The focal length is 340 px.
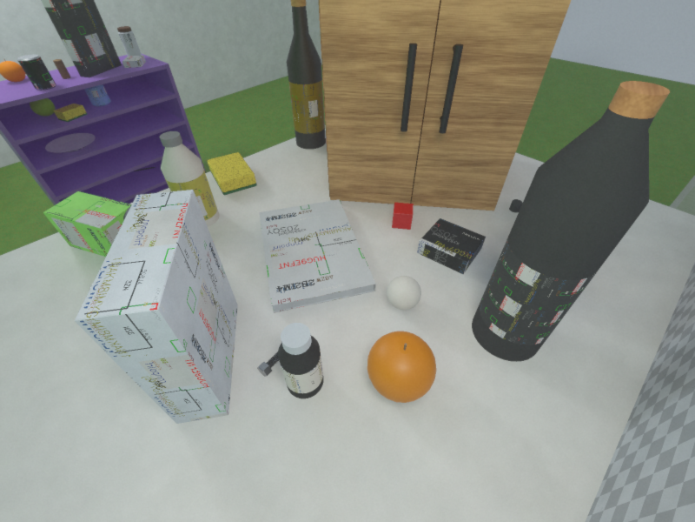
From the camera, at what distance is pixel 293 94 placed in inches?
30.01

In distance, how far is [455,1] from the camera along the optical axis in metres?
0.437

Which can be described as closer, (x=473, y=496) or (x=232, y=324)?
(x=473, y=496)

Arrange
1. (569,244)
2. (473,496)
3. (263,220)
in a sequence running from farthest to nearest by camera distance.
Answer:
(263,220)
(473,496)
(569,244)

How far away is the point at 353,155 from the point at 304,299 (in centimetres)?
28.3

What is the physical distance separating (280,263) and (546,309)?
0.367 metres

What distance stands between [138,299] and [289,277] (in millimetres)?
269

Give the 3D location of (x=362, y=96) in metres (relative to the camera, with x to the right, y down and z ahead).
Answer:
(0.024, -0.261, 0.533)

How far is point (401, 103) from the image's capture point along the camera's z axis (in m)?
0.534

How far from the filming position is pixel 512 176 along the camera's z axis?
2.440ft

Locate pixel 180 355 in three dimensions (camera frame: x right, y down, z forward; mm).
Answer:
(-143, 81, 288)

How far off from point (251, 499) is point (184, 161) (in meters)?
0.480

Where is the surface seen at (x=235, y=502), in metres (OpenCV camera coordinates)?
(-0.108, 0.234, 0.326)

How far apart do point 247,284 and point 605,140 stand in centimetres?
46.2

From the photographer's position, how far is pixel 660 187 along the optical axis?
2.018 meters

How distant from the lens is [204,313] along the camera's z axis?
0.345m

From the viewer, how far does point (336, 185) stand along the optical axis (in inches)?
25.81

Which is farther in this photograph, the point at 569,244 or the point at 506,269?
the point at 506,269

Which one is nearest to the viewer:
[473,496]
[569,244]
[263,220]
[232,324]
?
[569,244]

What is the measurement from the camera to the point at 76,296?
0.512 metres

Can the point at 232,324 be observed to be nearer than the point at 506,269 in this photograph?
No

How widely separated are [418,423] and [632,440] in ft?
0.682

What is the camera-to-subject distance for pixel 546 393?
39.9 centimetres
